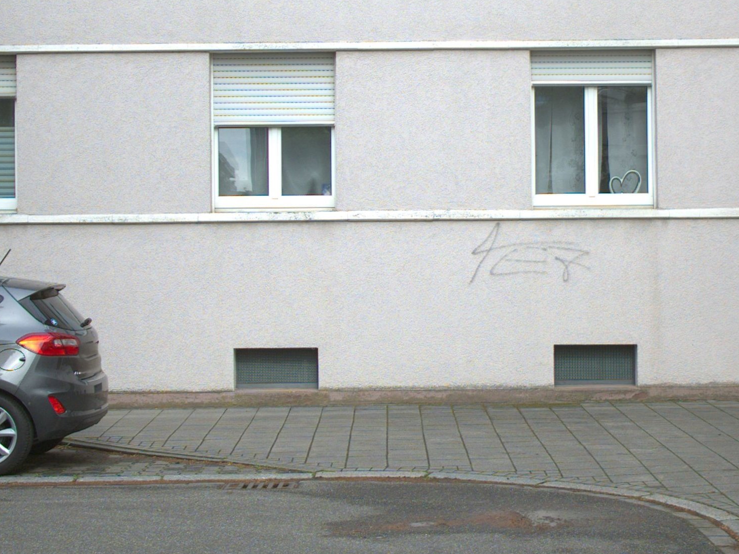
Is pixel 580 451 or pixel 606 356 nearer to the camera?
pixel 580 451

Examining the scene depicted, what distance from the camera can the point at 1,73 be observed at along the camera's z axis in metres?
16.4

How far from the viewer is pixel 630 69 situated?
53.6ft

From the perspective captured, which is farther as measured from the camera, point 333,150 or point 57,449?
point 333,150

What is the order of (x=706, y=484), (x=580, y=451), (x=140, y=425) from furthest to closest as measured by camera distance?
(x=140, y=425)
(x=580, y=451)
(x=706, y=484)

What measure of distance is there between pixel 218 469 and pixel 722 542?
15.2 feet

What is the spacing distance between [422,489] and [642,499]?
4.88ft

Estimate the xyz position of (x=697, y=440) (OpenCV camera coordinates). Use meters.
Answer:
(2.56, 1.27, 13.40)

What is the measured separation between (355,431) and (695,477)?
374cm

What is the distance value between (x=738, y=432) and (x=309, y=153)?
516 centimetres

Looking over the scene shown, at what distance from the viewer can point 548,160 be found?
16531mm

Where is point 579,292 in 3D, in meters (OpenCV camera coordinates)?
(1.99, 0.14, 16.22)

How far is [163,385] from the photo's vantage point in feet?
53.5

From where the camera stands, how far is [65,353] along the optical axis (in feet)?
41.0

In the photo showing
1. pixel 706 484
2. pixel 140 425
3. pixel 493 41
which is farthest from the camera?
pixel 493 41

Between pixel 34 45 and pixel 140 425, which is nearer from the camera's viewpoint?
pixel 140 425

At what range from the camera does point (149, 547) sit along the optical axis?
9.11 m

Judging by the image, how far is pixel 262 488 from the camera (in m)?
11.9

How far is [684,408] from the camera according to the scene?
15.8m

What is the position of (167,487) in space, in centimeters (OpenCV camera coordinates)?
(-139, 144, 1186)

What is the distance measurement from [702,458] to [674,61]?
507 cm

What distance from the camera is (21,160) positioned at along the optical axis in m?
16.6

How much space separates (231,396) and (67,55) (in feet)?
11.6
